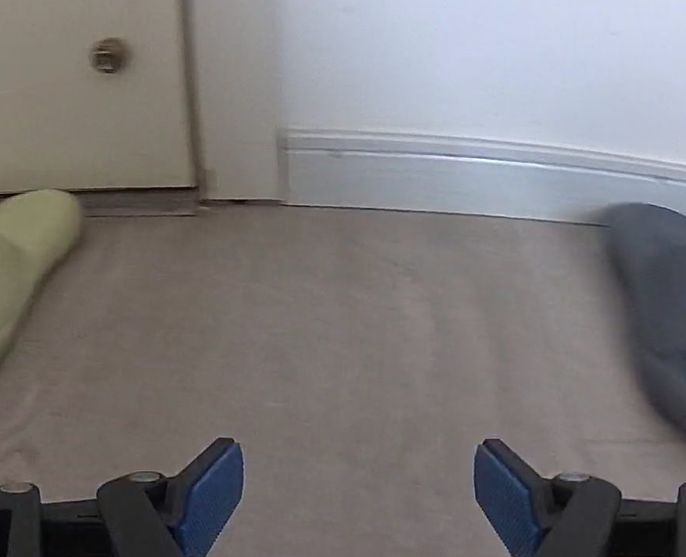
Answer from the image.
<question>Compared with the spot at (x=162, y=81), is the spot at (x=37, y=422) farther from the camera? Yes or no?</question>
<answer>No</answer>
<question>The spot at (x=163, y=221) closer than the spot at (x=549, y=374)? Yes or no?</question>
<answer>No</answer>
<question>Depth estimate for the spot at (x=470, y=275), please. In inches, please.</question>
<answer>17.8 inches</answer>
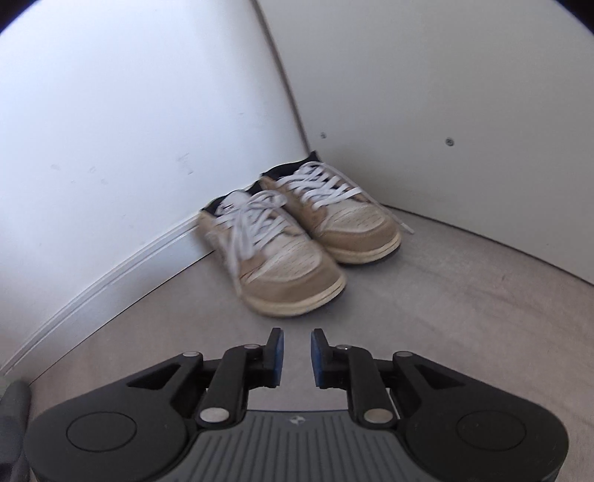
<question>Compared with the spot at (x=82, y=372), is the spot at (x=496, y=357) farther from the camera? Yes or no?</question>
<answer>No</answer>
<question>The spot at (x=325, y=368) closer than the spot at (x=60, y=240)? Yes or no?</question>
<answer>Yes</answer>
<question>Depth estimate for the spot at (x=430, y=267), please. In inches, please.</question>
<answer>10.9 inches</answer>
